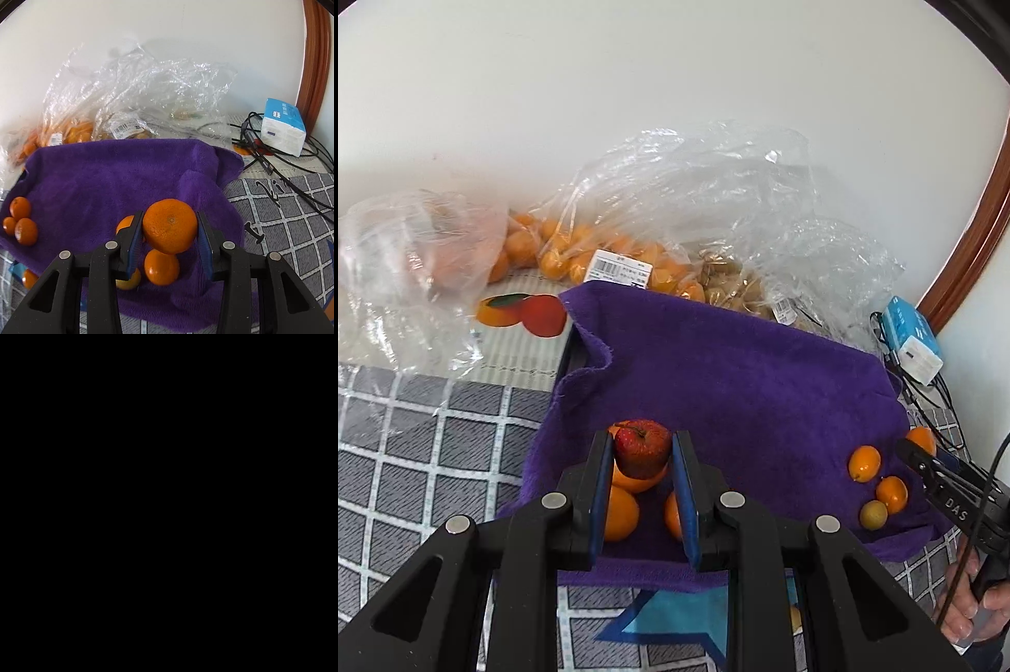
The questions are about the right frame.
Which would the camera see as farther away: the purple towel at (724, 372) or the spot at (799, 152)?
The spot at (799, 152) lies farther out.
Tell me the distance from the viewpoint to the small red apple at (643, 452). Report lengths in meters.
Maybe 0.104 meters.
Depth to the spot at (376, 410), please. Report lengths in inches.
About 5.4 inches.
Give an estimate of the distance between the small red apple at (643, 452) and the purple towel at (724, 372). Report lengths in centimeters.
Roughly 17.3 centimeters in a straight line.
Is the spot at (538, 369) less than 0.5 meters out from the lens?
yes
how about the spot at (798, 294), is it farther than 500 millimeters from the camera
no
